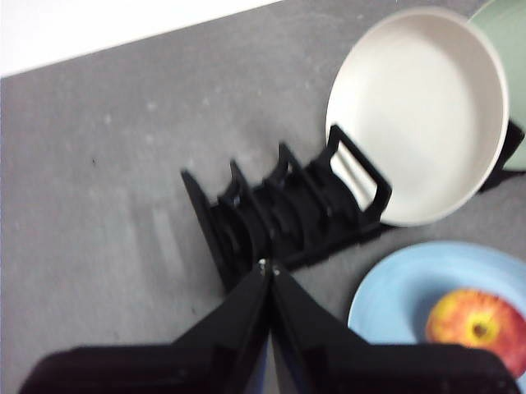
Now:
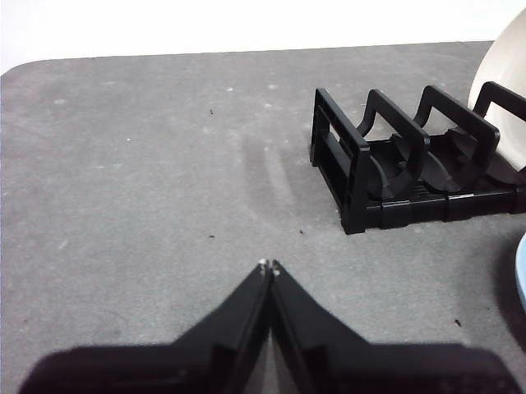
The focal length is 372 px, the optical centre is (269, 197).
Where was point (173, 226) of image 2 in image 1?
[81, 333]
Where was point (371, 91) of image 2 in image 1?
[231, 157]
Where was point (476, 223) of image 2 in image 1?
[332, 262]
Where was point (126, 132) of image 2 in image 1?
[12, 215]
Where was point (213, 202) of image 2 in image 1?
[112, 293]
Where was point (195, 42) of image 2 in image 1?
[57, 49]
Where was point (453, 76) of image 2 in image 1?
[327, 52]
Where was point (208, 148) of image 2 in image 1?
[98, 220]
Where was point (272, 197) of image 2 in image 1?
[165, 273]
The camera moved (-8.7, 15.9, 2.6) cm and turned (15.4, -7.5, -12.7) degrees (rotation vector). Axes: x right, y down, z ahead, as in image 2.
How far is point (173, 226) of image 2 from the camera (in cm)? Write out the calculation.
In image 1: (81, 333)
Lens distortion: small
With the camera's turn undone = (81, 333) rotated by (-15.4, 7.5, 12.7) degrees = (82, 402)
Disparity in y = 402 - 226 = 176 px
Pixels from centre = 402 - 197 = 205 px
Depth = (focal length * move down - pixels from centre * move ahead) / disparity = (372 * 15.9 - 205 * 2.6) / 176 = (5914.8 - 533) / 176 = 5381.8 / 176 = 30.6 cm
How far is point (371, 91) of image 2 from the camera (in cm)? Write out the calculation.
In image 1: (231, 157)
Lens distortion: small
With the camera's turn undone = (231, 157) rotated by (-15.4, 7.5, 12.7) degrees = (278, 255)
Disparity in y = 255 - 91 = 164 px
Pixels from centre = 255 - 197 = 58 px
Depth = (focal length * move down - pixels from centre * move ahead) / disparity = (372 * 15.9 - 58 * 2.6) / 164 = (5914.8 - 150.8) / 164 = 5764 / 164 = 35.1 cm
